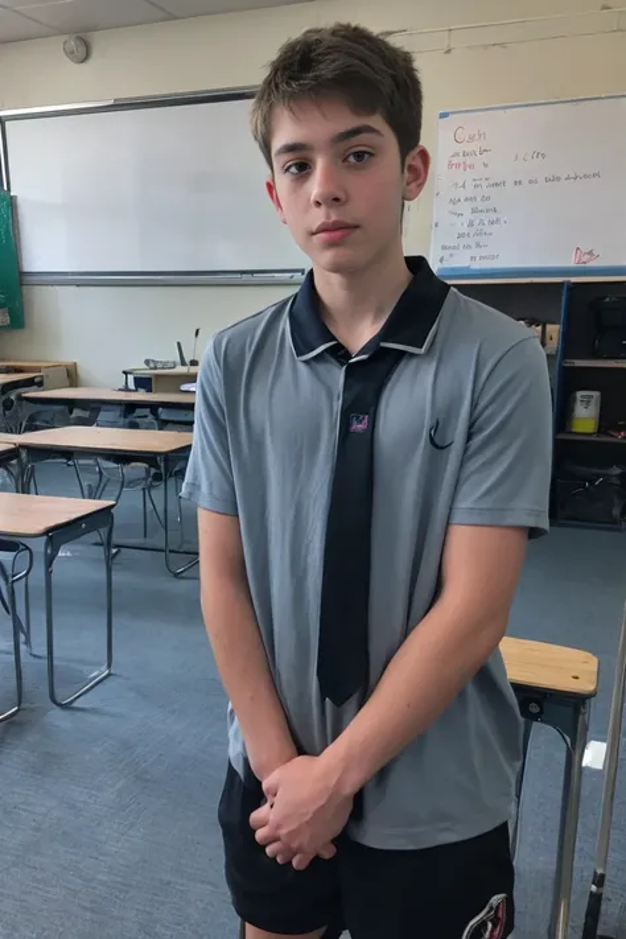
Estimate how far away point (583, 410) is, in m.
4.547
